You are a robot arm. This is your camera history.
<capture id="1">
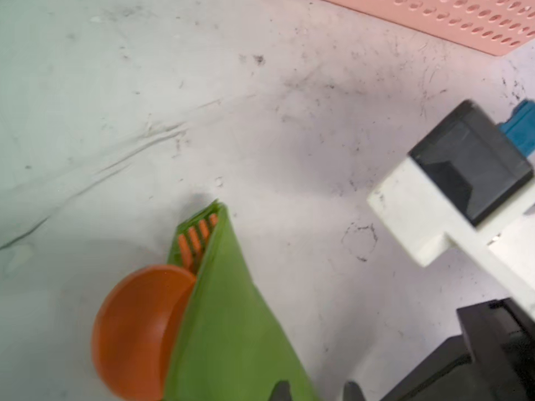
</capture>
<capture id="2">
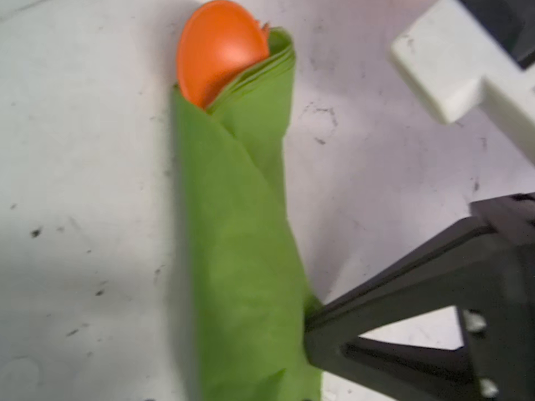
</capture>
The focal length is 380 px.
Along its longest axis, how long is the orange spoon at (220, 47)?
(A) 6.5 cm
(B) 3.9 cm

B

